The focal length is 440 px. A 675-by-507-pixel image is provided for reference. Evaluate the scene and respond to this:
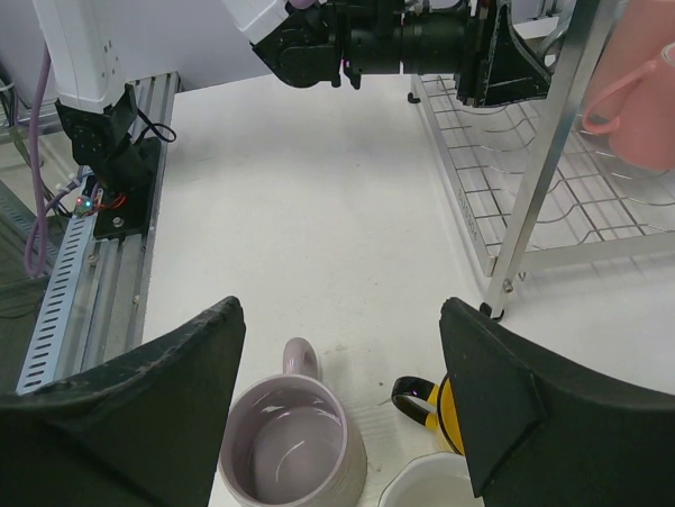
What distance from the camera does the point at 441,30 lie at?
1.243ft

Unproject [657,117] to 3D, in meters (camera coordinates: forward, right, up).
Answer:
(0.415, 0.312, 0.132)

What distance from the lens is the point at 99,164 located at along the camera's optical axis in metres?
0.550

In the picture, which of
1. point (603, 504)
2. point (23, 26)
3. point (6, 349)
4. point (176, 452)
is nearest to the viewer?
point (603, 504)

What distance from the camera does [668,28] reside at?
42.6cm

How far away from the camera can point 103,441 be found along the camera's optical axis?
65mm

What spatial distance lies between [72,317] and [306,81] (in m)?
0.365

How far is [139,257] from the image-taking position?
53.7cm

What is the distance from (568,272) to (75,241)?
59.5 centimetres

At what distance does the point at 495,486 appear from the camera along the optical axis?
0.317 ft

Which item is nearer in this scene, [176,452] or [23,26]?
[176,452]

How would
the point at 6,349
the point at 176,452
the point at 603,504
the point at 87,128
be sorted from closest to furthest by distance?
the point at 603,504 < the point at 176,452 < the point at 87,128 < the point at 6,349

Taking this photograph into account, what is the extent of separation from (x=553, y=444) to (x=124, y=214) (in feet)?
1.974

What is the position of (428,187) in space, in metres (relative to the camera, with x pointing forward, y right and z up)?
(0.544, 0.114, 0.083)

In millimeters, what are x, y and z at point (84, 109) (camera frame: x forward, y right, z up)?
(493, -283, 161)

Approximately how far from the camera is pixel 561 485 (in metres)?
0.069

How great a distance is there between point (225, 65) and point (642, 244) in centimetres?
74.5

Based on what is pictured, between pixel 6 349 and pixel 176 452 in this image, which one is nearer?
pixel 176 452

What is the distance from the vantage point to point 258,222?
21.43 inches

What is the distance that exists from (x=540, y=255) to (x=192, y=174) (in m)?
0.467

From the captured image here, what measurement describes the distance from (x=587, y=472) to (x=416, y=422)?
1.085 feet

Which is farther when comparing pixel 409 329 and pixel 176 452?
pixel 409 329

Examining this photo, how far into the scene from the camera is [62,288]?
524 millimetres
